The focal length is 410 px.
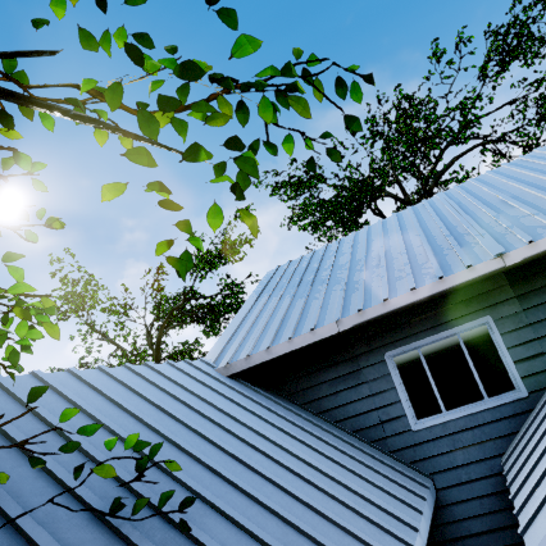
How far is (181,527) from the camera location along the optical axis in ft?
11.5

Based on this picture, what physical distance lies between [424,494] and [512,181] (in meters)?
7.40

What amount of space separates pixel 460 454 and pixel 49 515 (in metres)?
6.01

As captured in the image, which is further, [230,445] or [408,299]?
[408,299]

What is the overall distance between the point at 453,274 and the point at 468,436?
2.73 meters

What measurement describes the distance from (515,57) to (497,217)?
22.2 meters

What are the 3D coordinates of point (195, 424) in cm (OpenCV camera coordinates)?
(-99, 199, 566)

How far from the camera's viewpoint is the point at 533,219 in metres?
6.90

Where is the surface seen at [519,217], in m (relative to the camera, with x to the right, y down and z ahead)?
(4.72, -1.07, 7.34)

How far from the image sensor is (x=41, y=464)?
302 cm

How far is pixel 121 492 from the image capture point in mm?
3948

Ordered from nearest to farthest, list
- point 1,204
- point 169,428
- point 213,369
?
point 1,204
point 169,428
point 213,369

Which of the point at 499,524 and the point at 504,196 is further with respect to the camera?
the point at 504,196

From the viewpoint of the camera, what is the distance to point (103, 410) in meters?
5.27

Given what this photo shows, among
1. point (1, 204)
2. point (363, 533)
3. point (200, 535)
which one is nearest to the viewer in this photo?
point (1, 204)

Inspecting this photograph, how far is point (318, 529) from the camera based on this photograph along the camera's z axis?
441 cm

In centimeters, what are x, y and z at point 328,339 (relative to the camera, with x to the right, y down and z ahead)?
(111, 126, 789)

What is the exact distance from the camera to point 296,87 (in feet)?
8.72

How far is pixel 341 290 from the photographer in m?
8.60

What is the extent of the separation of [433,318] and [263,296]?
5.44m

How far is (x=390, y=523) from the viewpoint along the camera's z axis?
5040 mm

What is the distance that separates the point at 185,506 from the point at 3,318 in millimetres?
2471

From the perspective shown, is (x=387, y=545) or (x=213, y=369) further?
(x=213, y=369)
